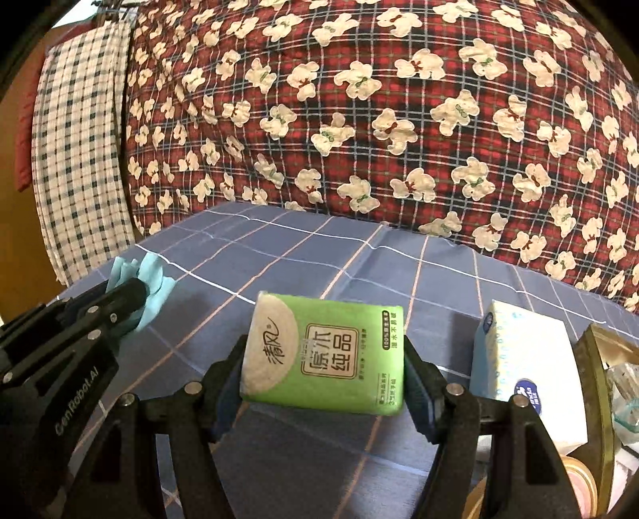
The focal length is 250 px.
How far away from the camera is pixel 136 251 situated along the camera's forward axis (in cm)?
32.5

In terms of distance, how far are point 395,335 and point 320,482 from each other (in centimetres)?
10.1

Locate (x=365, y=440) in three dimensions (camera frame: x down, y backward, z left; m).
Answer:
(0.107, -0.130, -0.028)

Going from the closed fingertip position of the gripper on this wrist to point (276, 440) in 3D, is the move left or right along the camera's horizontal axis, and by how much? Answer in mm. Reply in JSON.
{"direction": "left", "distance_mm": 30}

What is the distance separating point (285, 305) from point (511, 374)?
0.14 metres

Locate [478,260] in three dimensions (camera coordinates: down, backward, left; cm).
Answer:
(-2.3, -33.8, -25.1)

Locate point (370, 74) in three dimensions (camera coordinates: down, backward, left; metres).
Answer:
(-0.306, -0.275, -0.074)

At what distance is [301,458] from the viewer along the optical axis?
119 mm

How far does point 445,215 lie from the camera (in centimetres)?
36.7

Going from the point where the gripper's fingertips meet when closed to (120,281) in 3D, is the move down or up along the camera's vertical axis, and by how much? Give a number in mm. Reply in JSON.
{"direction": "up", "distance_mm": 33}

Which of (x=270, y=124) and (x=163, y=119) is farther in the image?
(x=163, y=119)

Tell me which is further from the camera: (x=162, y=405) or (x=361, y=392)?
(x=361, y=392)

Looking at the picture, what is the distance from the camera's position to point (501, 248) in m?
0.35

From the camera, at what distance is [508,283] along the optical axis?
29.1 centimetres

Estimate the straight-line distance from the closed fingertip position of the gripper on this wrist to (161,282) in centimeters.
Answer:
10.9

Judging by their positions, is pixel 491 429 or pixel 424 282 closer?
pixel 491 429

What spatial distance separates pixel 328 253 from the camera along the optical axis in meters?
0.33

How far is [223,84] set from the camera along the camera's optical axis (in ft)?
1.19

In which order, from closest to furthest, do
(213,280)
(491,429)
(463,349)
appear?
(491,429), (463,349), (213,280)

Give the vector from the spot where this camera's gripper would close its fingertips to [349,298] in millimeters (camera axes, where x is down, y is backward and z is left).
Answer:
(-13, -123, -27)

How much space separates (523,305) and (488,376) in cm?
21.0

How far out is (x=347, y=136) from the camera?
354 millimetres

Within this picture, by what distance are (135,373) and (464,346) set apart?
0.981 ft

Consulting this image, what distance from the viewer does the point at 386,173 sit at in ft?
1.20

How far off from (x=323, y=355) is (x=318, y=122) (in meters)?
0.39

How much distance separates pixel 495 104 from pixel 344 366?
401mm

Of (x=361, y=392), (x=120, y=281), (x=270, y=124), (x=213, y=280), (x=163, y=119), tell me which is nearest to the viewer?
(x=361, y=392)
